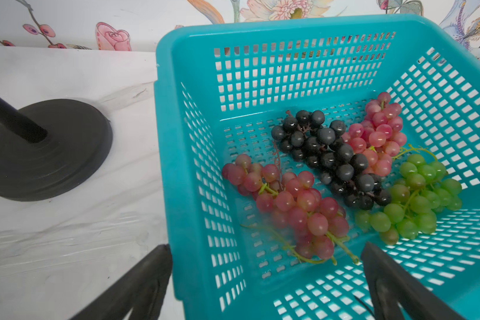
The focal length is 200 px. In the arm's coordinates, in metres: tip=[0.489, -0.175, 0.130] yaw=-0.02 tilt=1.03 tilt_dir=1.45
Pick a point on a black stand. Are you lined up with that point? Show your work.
Black stand: at (50, 140)
Spot straight below the gripper: (252, 264)
Gap right in the picture ≈ -0.211 m
Gap up in the picture ≈ 0.103 m
Picture right, in the arm's axes = (cos(yaw), sin(yaw)) = (cos(-0.02), sin(-0.02)) = (1.000, -0.020)
Picture up, in the arm's axes = (-sin(yaw), cos(yaw)) = (0.020, 1.000)
Move = gap right * picture right + gap up * picture up = -0.211 * (1.000, -0.020) + 0.103 * (0.020, 1.000) = (-0.209, 0.107) m
Goal = tip + move = (0.489, -0.175) + (-0.209, 0.107) = (0.280, -0.068) m
Length of the move = sqrt((-0.209)^2 + 0.107^2) = 0.235 m
Lined up (within 0.02 m)? 0.235 >= 0.02, so no
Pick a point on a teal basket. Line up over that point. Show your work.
Teal basket: at (240, 72)
Spot straight below the gripper: (252, 264)
Gap right in the picture ≈ -0.023 m
Gap up in the picture ≈ 0.167 m
Picture right, in the arm's axes = (cos(yaw), sin(yaw)) = (cos(-0.02), sin(-0.02)) = (1.000, -0.020)
Picture up, in the arm's axes = (-sin(yaw), cos(yaw)) = (0.020, 1.000)
Move = gap right * picture right + gap up * picture up = -0.023 * (1.000, -0.020) + 0.167 * (0.020, 1.000) = (-0.020, 0.167) m
Goal = tip + move = (0.489, -0.175) + (-0.020, 0.167) = (0.469, -0.008) m
Length of the move = sqrt((-0.020)^2 + 0.167^2) = 0.168 m
Lined up before moving (within 0.02 m)? 0.168 >= 0.02, so no
